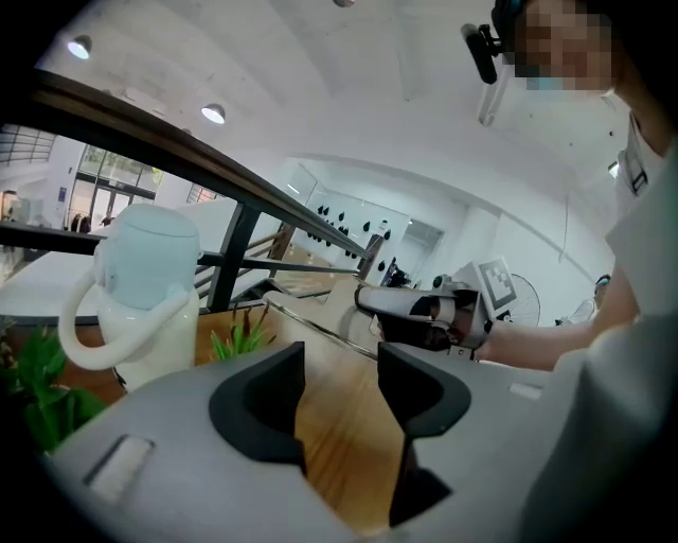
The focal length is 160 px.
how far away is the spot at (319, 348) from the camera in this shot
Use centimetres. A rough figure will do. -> 32
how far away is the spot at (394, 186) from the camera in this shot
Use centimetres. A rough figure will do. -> 354
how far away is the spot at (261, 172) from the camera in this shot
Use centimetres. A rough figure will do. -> 284
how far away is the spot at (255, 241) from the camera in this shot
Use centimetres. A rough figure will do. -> 203
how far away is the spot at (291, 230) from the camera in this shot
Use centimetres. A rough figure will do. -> 242
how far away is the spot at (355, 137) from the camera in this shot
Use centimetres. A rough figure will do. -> 195
